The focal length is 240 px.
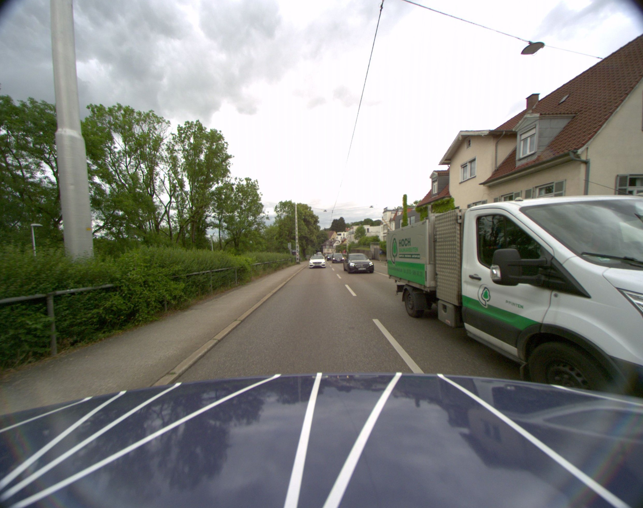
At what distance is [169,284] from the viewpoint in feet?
19.9

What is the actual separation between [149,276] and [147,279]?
0.36 m

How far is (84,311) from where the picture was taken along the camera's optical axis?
13.0 feet

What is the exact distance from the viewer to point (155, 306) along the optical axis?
5368 mm

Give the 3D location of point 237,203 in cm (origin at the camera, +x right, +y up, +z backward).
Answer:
(-1519, 902, -4203)

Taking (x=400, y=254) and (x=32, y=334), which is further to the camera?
(x=400, y=254)

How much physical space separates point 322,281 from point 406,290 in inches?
347

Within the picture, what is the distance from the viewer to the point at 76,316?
3788mm

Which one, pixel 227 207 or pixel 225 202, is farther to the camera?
pixel 227 207

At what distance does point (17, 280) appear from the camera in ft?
9.98

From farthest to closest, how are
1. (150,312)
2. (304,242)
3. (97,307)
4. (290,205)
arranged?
(304,242), (290,205), (150,312), (97,307)

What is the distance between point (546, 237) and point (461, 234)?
5.69 feet

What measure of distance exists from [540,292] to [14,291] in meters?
6.29

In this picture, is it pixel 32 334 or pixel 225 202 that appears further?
pixel 225 202

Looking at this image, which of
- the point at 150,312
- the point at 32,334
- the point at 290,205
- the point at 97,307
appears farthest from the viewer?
the point at 290,205

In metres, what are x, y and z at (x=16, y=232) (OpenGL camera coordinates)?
(-26.24, 1.84, -20.02)

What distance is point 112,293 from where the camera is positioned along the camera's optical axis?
4.37 m

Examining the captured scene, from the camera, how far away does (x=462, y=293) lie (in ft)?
11.0

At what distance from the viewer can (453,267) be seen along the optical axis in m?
3.29

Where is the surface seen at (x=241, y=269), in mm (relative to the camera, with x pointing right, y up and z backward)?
(-4105, -791, -12001)

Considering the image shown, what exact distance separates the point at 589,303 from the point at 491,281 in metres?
0.79

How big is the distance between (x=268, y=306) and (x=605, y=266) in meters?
7.20

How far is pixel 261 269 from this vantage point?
1451cm
